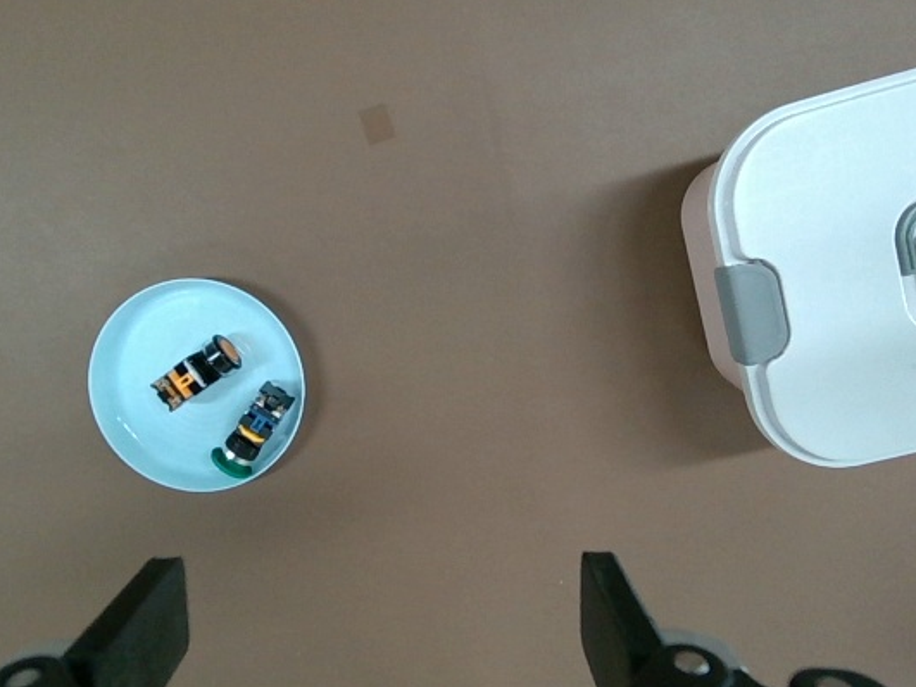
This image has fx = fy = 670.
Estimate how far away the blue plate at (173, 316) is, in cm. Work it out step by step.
Real size ~ 18.5 cm
Edge pixels: (88, 385), (304, 385)
Size in the image = 304 - 88 = 216 px
Distance = focal length * real size / size in the image = 670 * 18.5 / 216 = 57.4 cm
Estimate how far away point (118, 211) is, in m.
0.568
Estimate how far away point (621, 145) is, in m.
0.555
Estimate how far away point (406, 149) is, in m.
0.558
